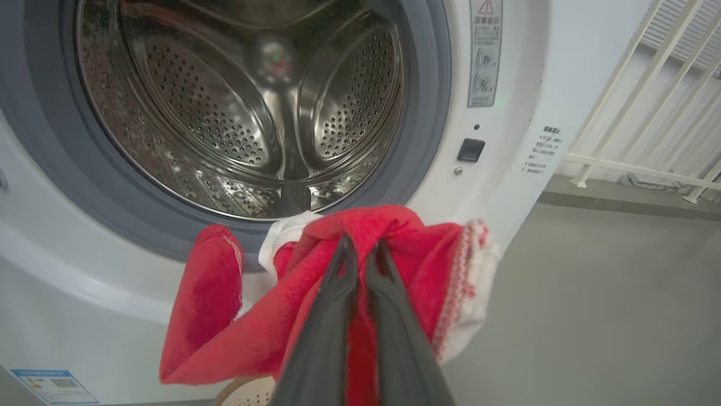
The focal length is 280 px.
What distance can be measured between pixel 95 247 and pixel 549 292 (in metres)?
1.006

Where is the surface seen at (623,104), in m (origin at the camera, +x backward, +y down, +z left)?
(-1.188, -0.418, -1.187)

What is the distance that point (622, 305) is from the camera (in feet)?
2.635

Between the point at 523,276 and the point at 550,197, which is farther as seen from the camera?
the point at 550,197

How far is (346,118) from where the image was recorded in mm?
546

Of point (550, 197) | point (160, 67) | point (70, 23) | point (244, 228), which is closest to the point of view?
point (70, 23)

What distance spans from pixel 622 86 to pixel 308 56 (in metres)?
1.416

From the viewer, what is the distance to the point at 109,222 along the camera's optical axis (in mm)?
236

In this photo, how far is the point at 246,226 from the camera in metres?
0.324

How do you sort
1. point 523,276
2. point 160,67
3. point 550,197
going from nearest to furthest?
point 160,67 → point 523,276 → point 550,197

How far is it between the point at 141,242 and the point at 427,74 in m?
0.299

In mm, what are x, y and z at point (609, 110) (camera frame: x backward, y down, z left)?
(-1204, -392, -1133)

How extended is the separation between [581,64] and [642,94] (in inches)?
57.71

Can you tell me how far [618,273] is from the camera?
0.938m

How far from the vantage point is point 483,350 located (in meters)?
0.591

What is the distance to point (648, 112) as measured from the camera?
121.0cm

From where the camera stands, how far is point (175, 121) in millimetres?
482

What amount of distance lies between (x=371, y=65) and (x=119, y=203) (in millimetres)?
426

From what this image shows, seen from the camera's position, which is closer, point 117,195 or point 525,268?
point 117,195

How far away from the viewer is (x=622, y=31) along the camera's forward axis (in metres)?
0.204

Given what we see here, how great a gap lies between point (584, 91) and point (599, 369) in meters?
0.710

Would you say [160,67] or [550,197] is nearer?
[160,67]

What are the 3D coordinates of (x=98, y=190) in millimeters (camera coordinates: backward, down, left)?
(-223, -5, 224)
